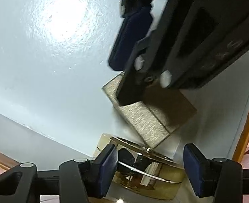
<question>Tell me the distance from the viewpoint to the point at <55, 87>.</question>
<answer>234 mm.</answer>
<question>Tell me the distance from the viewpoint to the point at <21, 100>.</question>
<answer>230 mm.</answer>
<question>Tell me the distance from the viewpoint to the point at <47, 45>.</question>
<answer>242 mm.</answer>
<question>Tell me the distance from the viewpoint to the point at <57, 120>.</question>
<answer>227 mm.</answer>
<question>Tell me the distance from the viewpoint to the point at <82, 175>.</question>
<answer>104 mm.</answer>
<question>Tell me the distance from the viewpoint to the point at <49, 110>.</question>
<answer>229 mm.</answer>
